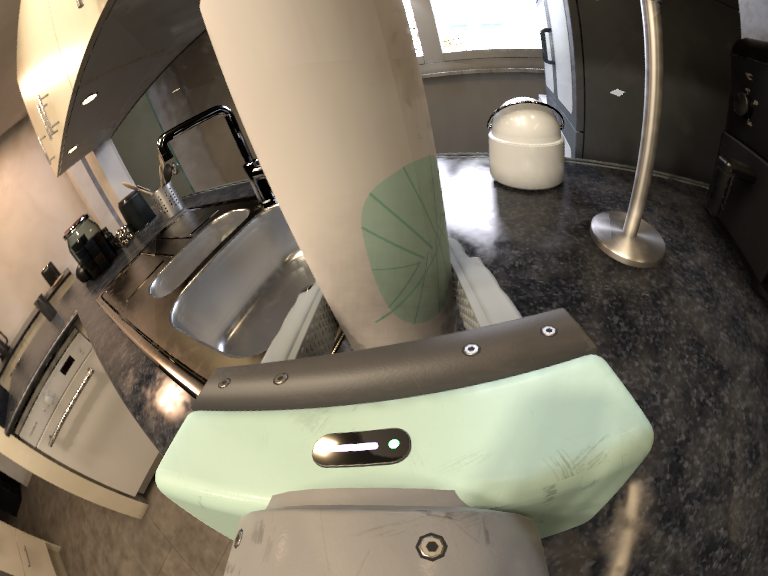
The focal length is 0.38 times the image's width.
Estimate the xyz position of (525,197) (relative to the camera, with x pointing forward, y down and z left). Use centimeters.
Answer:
(43.8, -15.3, -23.9)

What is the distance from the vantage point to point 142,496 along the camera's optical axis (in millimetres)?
935

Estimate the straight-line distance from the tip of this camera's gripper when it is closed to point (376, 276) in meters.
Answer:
0.08

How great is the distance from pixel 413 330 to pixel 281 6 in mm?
126

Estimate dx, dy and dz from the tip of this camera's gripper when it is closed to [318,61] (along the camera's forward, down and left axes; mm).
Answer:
(-130, -43, 21)

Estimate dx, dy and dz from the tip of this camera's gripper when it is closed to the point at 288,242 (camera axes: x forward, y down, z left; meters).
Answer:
(0.546, -0.107, 0.255)

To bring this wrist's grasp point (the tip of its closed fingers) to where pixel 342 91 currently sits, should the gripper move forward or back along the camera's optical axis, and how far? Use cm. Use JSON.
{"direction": "back", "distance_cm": 12.4}

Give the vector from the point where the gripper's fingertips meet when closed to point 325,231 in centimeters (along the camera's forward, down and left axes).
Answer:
(-9.4, -0.6, 2.4)

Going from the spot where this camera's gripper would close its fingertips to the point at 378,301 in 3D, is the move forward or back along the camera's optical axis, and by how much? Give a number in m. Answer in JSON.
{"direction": "back", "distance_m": 0.073}

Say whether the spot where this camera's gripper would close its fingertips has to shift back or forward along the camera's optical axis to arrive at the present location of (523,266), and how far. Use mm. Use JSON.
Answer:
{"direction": "forward", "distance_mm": 145}

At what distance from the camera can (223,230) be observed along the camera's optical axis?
76.2cm

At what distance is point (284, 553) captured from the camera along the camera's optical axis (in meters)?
0.03

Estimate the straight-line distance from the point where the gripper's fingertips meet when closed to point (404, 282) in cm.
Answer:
7.8

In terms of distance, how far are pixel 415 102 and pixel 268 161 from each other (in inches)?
1.92

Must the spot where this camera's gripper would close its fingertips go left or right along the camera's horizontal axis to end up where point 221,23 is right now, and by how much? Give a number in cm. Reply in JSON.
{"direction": "left", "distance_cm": 4.9}

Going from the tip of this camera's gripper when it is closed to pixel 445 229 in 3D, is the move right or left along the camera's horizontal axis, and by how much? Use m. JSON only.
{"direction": "right", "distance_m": 0.021}

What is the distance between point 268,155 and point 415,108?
0.05 meters

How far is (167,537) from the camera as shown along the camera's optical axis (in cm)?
77.6

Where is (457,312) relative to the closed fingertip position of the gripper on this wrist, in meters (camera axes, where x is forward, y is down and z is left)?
(0.122, 0.039, -0.074)

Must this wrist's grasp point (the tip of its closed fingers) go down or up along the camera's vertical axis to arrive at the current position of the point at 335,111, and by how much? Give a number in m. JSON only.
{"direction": "up", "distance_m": 0.033}
